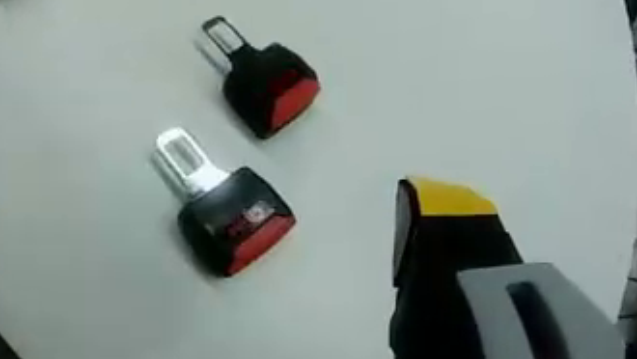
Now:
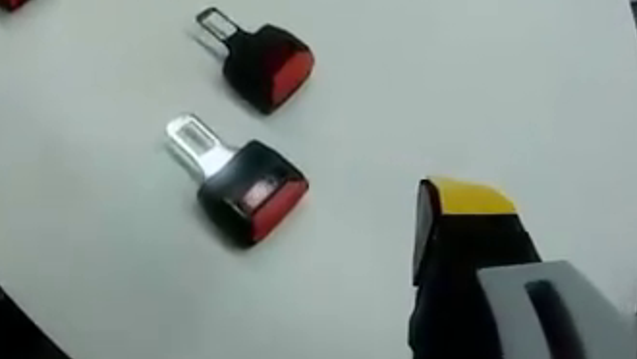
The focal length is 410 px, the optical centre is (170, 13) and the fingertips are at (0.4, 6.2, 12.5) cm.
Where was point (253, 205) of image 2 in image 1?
[234, 235]
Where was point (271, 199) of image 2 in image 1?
[254, 232]
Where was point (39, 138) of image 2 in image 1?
[22, 132]
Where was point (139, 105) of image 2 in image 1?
[133, 111]
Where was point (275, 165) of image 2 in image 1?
[263, 195]
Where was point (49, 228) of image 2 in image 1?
[20, 230]
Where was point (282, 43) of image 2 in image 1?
[289, 66]
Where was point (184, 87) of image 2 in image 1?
[180, 99]
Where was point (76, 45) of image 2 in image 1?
[72, 37]
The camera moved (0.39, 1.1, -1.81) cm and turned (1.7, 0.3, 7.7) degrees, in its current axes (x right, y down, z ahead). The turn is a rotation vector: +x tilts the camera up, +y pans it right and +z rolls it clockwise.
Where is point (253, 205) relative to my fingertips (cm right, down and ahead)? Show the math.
In image 1: (234, 235)
Lens distortion: too large to triangulate
Estimated depth: about 20.9 cm
Right of the camera: about 4.6 cm
Down from the camera: about 10.8 cm
Offset = (right, down, depth) - fingertips = (4.6, 10.8, 20.9) - (0.4, 6.2, 12.5) = (4.2, 4.6, 8.4) cm
Between the fingers? no
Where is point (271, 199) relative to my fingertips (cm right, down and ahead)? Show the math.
In image 1: (254, 232)
Lens distortion: too large to triangulate
Estimated depth: about 21.2 cm
Right of the camera: about 5.7 cm
Down from the camera: about 10.6 cm
Offset = (right, down, depth) - fingertips = (5.7, 10.6, 21.2) - (0.4, 6.2, 12.5) = (5.3, 4.4, 8.7) cm
Between the fingers? no
